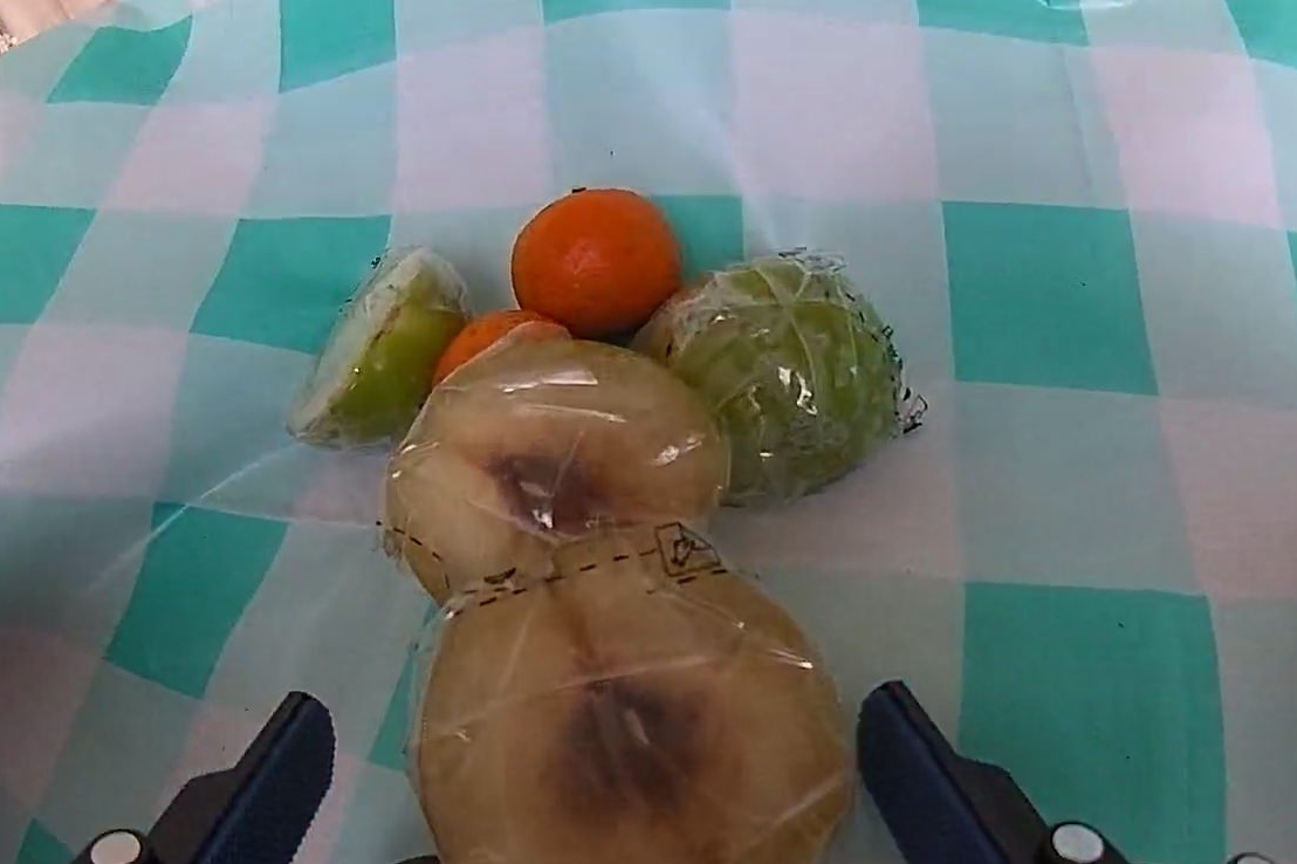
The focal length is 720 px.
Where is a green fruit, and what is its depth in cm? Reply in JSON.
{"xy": [791, 358], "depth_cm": 13.7}
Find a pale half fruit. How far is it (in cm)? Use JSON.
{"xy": [630, 739], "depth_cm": 9.4}
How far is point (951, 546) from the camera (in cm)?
13.6
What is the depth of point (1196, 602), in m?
0.109
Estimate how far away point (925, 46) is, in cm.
16.3
